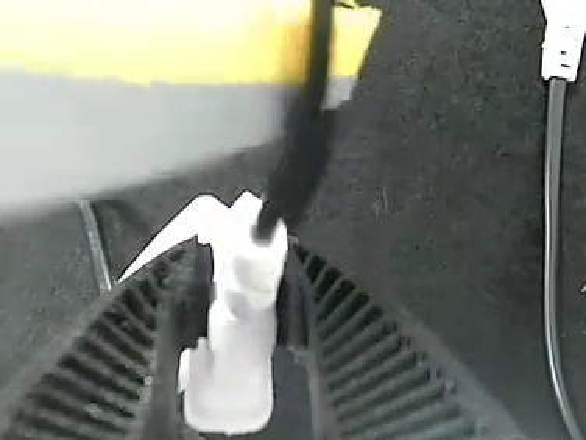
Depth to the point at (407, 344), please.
4.1 in
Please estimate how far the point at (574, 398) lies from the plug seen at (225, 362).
4.1 in
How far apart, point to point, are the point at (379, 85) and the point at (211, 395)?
4.4 in
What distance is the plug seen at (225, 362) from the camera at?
4.8 in
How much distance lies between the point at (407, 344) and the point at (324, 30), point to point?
1.9 in
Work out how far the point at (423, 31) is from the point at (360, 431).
5.6 in
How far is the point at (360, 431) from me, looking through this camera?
3.5 in
